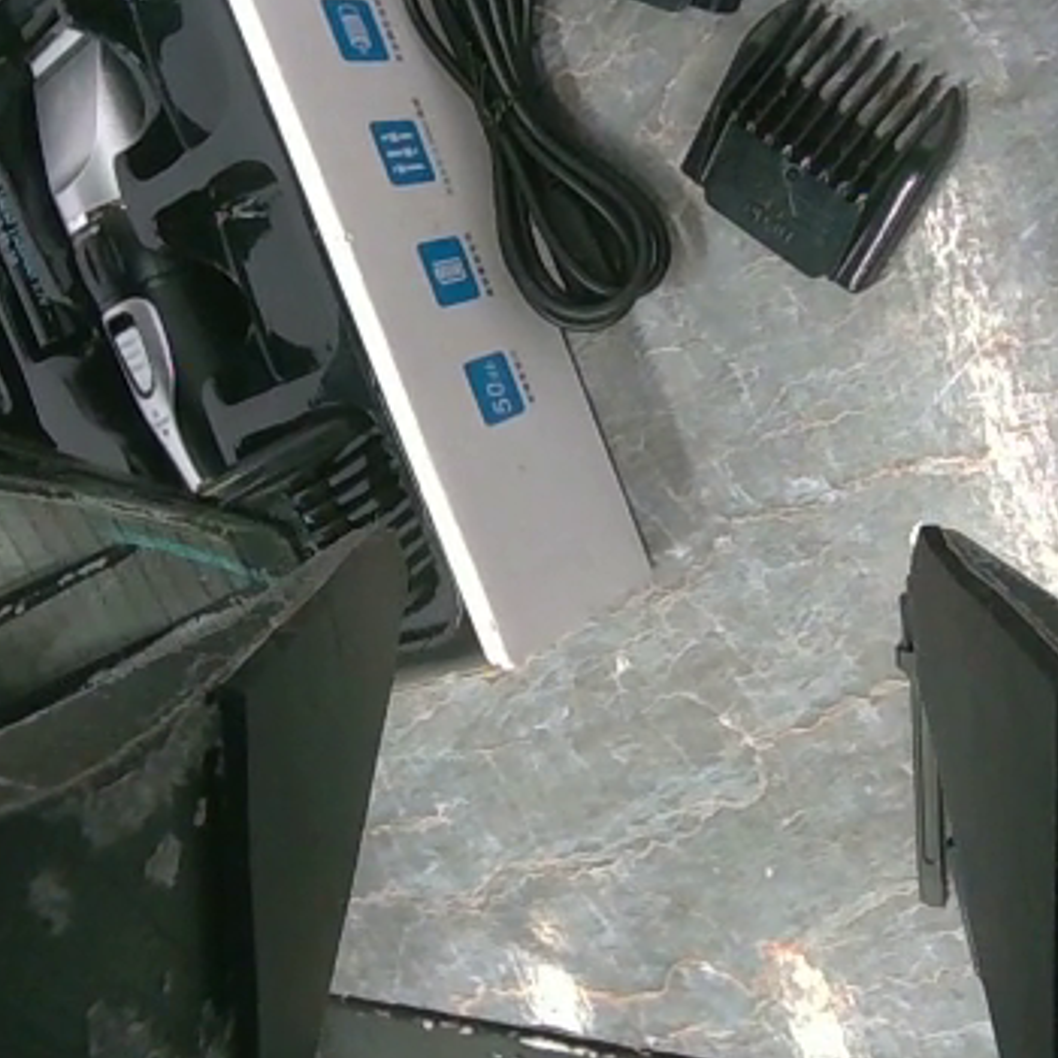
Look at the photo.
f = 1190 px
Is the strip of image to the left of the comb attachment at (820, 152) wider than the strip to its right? Yes.
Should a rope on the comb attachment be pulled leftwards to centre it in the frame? Yes.
